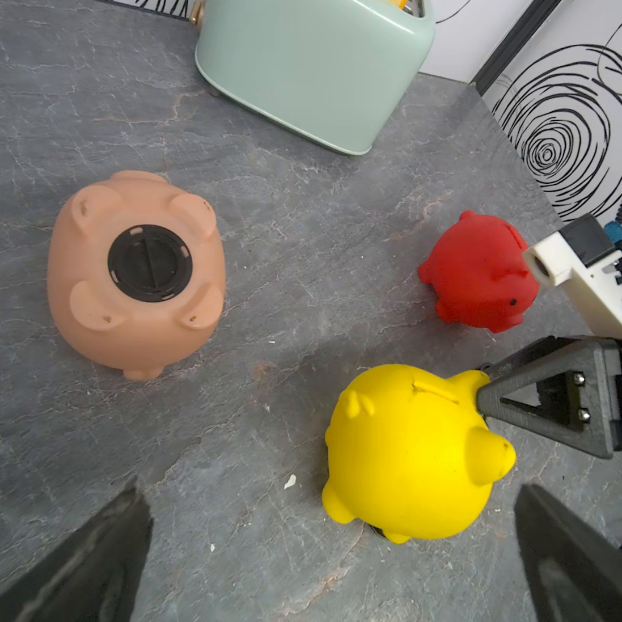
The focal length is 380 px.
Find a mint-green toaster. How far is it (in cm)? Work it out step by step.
Pixel: (308, 54)
Edge pixels: (205, 1), (410, 83)
Size in the image = √((410 - 205)² + (83 - 1)²) = 221 px
Physical size ≈ 21.9 cm
Distance = focal length × physical size / size in the image = 380 × 21.9 / 221 = 37.7 cm
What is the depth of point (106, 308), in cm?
19.5
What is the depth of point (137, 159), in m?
0.357
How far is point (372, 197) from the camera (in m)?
0.484
